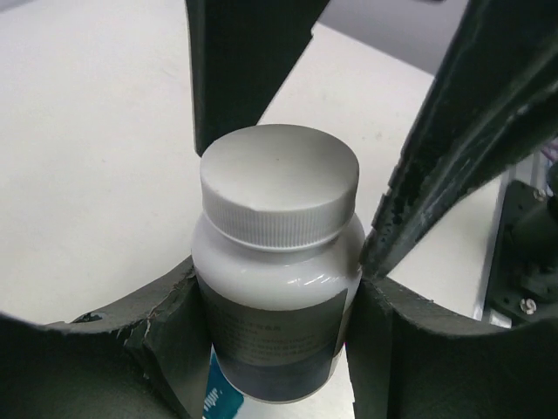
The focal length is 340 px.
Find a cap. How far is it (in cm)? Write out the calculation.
Position in the image: (280, 183)
Edge pixels: (201, 188), (356, 188)
Span in pixels = 356 - 201 = 155 px
Physical span ≈ 3.6 cm
Distance from the camera = focal length · physical span / span in pixels = 340 · 3.6 / 155 = 7.9 cm
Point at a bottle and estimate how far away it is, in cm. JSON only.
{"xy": [277, 242], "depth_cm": 7.6}
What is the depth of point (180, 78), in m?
0.452
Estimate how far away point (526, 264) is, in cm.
36.2
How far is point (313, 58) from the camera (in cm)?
52.8
